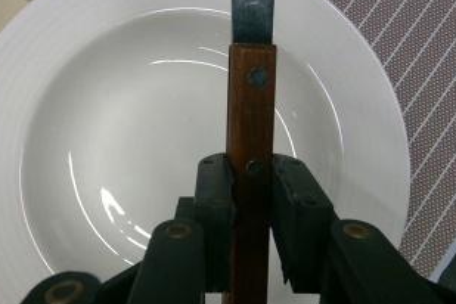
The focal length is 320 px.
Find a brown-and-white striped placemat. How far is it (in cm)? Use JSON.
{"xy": [447, 33], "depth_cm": 18.8}
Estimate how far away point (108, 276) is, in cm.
15.9
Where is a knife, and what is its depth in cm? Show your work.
Location: (253, 49)
Endpoints: (228, 157), (272, 158)
Size in pixels = √((272 - 228)² + (158 - 157)²) = 44 px
Physical size ≈ 1.2 cm
Depth = focal length × physical size / size in pixels = 320 × 1.2 / 44 = 8.7 cm
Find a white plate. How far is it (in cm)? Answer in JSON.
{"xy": [89, 124], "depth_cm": 17.2}
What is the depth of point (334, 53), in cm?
15.3
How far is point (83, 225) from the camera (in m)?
0.17
